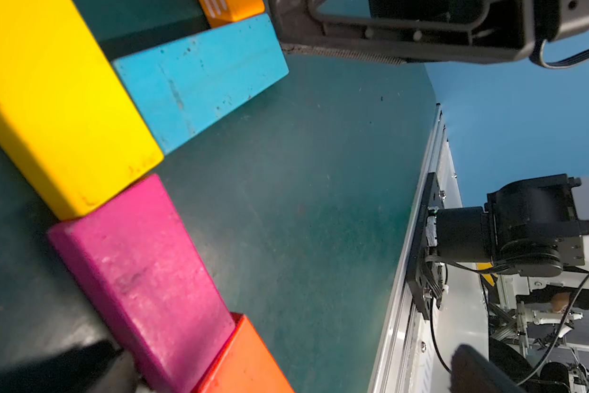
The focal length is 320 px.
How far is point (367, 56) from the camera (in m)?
0.11
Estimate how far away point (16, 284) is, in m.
0.08
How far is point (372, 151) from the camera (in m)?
0.28
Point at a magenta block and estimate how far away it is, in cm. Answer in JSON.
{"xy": [125, 249], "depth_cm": 8.6}
